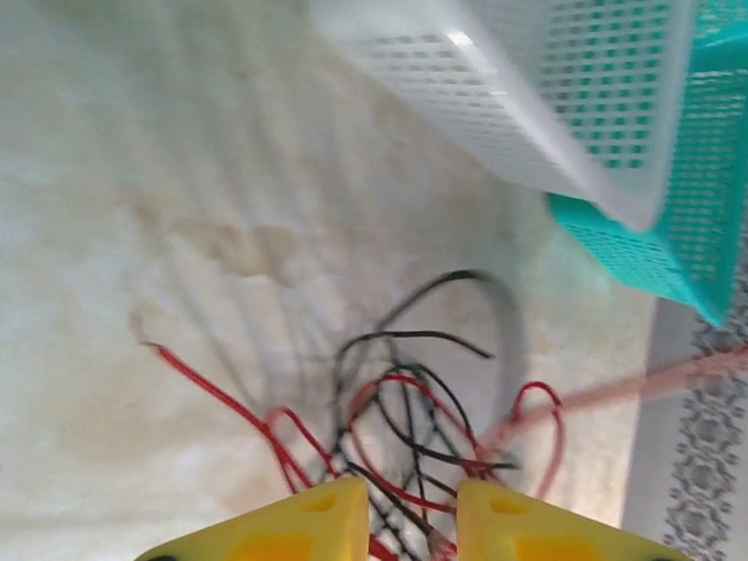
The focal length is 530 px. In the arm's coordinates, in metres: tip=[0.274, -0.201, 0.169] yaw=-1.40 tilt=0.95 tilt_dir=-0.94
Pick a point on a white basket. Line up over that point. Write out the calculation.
White basket: at (557, 83)
Going straight down, the gripper lands at: (82, 382)
Gap right in the picture ≈ 0.301 m
Gap up in the picture ≈ 0.176 m
Picture right, in the arm's axes = (cos(yaw), sin(yaw)) = (cos(-1.40), sin(-1.40)) = (0.170, -0.985)
Picture up, in the arm's axes = (-sin(yaw), cos(yaw)) = (0.985, 0.170)
Move = gap right × picture right + gap up × picture up = 0.301 × (0.170, -0.985) + 0.176 × (0.985, 0.170) = (0.225, -0.267) m
Goal = tip + move = (0.274, -0.201) + (0.225, -0.267) = (0.499, -0.468) m
Distance to move = √(0.225² + (-0.267)²) = 0.349 m
Lined up before the move (within 0.02 m)? 0.349 ≥ 0.02, so no
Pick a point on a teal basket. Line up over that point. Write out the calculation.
Teal basket: at (659, 259)
Going straight down, the gripper lands at: (82, 382)
Gap right in the picture ≈ 0.362 m
Gap up in the picture ≈ 0.049 m
Picture right, in the arm's axes = (cos(yaw), sin(yaw)) = (cos(-1.40), sin(-1.40)) = (0.170, -0.985)
Picture up, in the arm's axes = (-sin(yaw), cos(yaw)) = (0.985, 0.170)
Move = gap right × picture right + gap up × picture up = 0.362 × (0.170, -0.985) + 0.049 × (0.985, 0.170) = (0.110, -0.348) m
Goal = tip + move = (0.274, -0.201) + (0.110, -0.348) = (0.384, -0.549) m
Distance to move = √(0.110² + (-0.348)²) = 0.365 m
Lined up before the move (within 0.02 m)? 0.365 ≥ 0.02, so no
